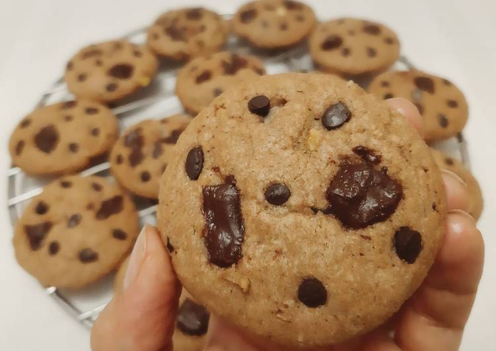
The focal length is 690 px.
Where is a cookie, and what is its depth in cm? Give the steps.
Position in the image: (300, 208)
Edges: (162, 178), (439, 241)
Size in the image = sqrt((439 - 162)^2 + (241 - 178)^2) = 284 px
Actual size: about 6.5 cm
Distance = focal length * actual size / size in the image = 690 * 6.5 / 284 = 15.8 cm
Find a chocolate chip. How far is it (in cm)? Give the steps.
Position in the image: (223, 223)
Edges: (224, 267), (226, 178)
Size in the image = sqrt((226 - 224)^2 + (267 - 178)^2) = 89 px
Actual size: about 2.0 cm
Distance = focal length * actual size / size in the image = 690 * 2.0 / 89 = 15.5 cm
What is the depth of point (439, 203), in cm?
16.0
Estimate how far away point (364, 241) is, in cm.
15.3
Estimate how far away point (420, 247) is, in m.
0.15
